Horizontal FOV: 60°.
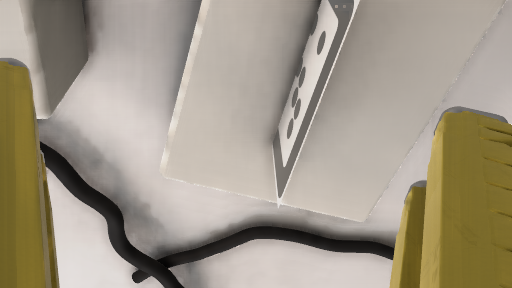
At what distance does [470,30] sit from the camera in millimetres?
206

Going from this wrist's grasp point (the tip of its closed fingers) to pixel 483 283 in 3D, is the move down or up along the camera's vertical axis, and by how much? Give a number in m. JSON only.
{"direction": "down", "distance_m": 0.026}

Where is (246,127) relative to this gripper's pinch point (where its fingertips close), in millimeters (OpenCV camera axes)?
(1, -8, 87)

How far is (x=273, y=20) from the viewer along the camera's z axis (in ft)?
0.660

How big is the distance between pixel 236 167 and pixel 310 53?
0.081m

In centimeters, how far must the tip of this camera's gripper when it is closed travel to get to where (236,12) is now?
7.7

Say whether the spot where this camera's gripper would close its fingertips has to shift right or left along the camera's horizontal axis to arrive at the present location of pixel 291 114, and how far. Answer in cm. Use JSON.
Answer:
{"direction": "right", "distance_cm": 2.2}

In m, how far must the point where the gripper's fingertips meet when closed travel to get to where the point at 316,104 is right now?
0.042

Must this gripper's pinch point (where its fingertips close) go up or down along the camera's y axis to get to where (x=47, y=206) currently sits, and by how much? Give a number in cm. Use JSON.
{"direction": "down", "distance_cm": 1.8}

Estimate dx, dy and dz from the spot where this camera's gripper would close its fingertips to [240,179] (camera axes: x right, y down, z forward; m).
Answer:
(-0.003, 0.021, 0.107)

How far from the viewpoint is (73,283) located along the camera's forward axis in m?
0.385

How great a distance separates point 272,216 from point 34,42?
0.701 feet

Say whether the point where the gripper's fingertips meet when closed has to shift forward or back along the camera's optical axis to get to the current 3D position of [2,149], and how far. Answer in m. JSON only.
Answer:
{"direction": "back", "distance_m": 0.054}

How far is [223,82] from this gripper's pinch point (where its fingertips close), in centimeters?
7.8

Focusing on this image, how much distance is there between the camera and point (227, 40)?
0.206 metres

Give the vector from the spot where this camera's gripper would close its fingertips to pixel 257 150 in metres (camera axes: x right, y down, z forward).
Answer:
(0.007, 0.005, 0.095)

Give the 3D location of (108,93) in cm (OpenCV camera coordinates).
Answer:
(-9.3, -3.2, 28.1)

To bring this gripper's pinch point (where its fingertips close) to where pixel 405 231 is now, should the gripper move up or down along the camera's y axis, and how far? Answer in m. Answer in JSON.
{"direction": "down", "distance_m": 0.028}

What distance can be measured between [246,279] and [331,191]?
0.165 meters

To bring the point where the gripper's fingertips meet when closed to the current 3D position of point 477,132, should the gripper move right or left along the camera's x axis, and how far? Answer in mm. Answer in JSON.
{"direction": "right", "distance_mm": 68}
